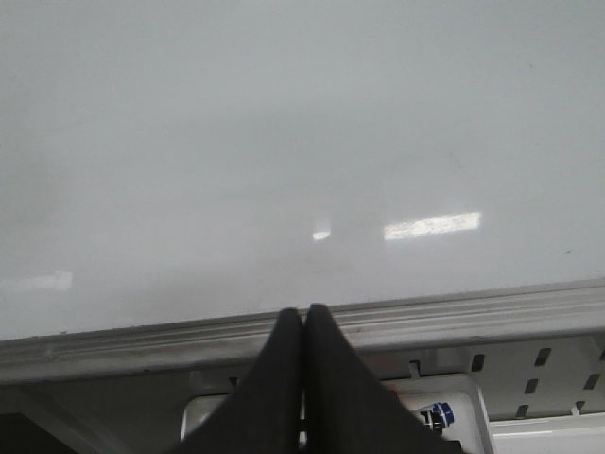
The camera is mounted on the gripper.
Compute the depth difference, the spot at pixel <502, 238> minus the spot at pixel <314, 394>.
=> Around 9.5 cm deeper.
